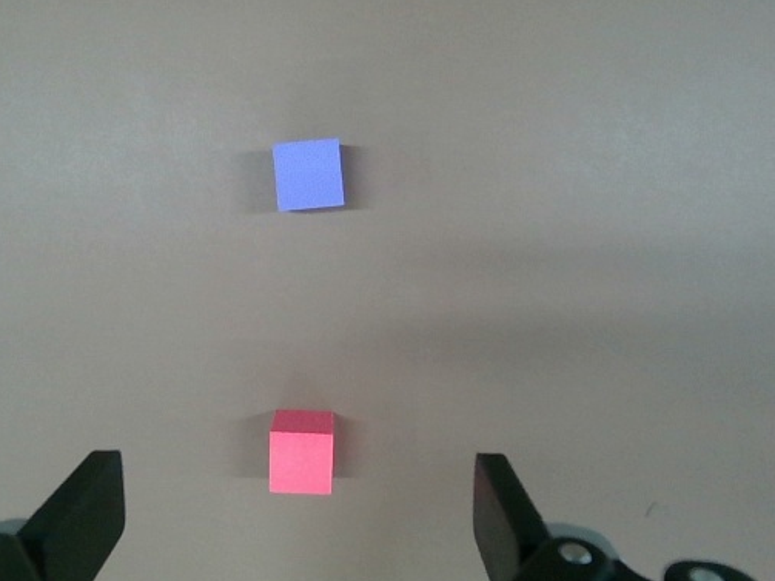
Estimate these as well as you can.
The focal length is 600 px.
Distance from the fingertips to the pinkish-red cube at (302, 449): 42cm.
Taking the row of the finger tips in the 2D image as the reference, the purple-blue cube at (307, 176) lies above it.
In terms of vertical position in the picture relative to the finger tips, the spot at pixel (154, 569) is further down.
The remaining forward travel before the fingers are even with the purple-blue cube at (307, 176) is 39cm.
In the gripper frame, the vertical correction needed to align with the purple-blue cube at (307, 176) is 11cm up.
